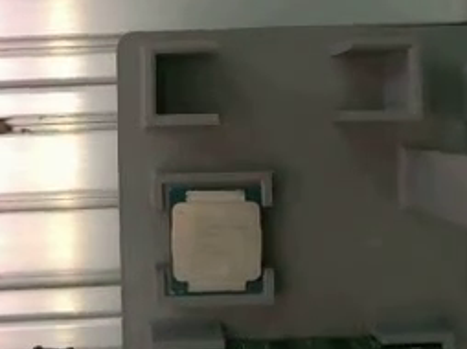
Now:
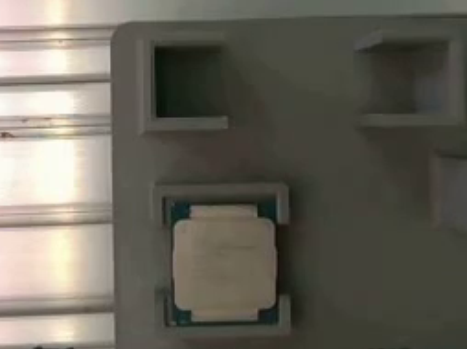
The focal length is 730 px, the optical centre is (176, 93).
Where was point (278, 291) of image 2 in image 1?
[263, 264]
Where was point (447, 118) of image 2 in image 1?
[408, 114]
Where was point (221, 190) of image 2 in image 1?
[213, 177]
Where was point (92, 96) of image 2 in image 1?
[101, 96]
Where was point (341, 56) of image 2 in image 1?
[318, 60]
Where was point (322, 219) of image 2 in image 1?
[302, 203]
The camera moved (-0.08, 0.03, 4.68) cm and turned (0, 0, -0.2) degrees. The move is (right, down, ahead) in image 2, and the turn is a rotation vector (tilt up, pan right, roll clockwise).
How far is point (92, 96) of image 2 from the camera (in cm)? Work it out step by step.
Match in image 1: (101, 96)
Lens distortion: small
Corrected for the turn = (101, 96) rotated by (0, 0, 0.2) degrees = (101, 96)
Parallax in x = 101 − 92 = 9 px, too small to triangulate
Depth ≈ 32.5 cm
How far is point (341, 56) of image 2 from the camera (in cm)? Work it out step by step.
Match in image 1: (318, 60)
Lens distortion: small
Corrected for the turn = (318, 60) rotated by (0, 0, 0.2) degrees = (318, 60)
Parallax in x = 318 − 341 = -23 px
Pixels from centre = 318 − 176 = 142 px
Depth = (focal length × move right − pixels from centre × move ahead) / parallax = (730 × (-0.08) − 142 × 4.68) / (-23) = (-58.4 − 664.56) / (-23) = -722.96 / (-23) = 31.4 cm
